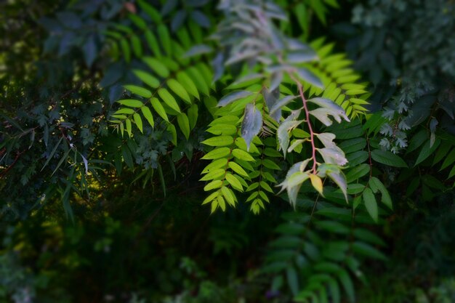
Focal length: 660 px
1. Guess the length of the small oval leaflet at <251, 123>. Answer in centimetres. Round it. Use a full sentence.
In the real world, the longest dimension of the small oval leaflet at <251, 123> is about 6 cm.
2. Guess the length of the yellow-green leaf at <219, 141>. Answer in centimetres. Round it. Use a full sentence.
In the real world, the longest dimension of the yellow-green leaf at <219, 141> is about 5 cm.
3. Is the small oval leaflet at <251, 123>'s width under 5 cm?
yes
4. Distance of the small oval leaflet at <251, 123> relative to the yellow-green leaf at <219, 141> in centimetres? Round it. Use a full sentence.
The distance separating the yellow-green leaf at <219, 141> and the small oval leaflet at <251, 123> is roughly 21 cm.
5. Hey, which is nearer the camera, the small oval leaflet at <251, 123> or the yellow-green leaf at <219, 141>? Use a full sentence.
Between the small oval leaflet at <251, 123> and the yellow-green leaf at <219, 141>, the lens is nearest to the small oval leaflet.
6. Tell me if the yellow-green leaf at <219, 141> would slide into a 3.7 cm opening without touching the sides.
yes
